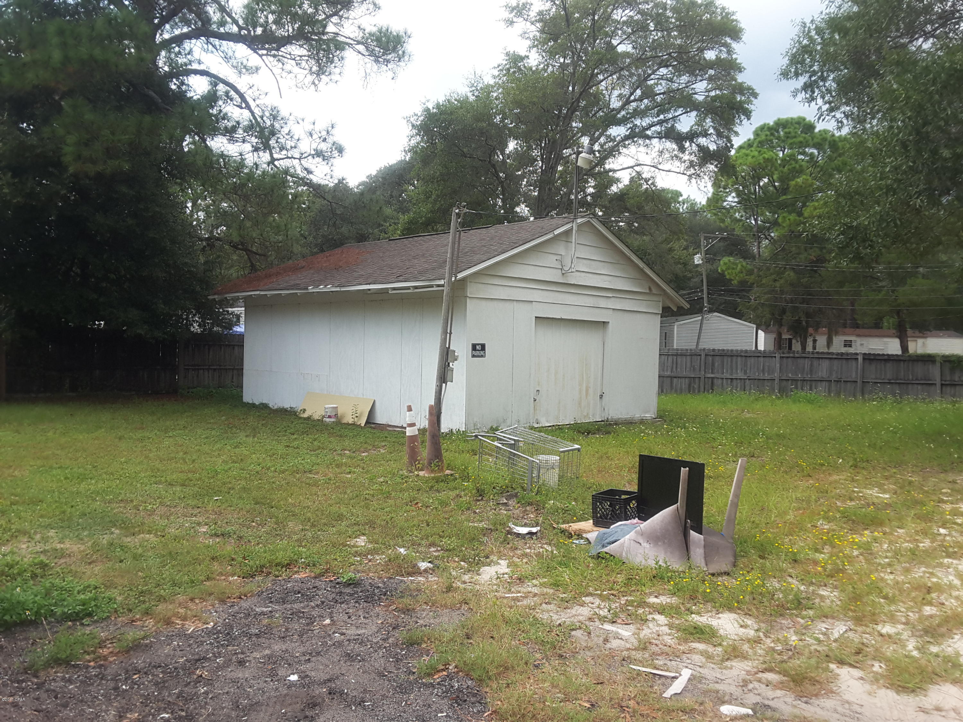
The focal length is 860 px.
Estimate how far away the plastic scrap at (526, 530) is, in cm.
769.7
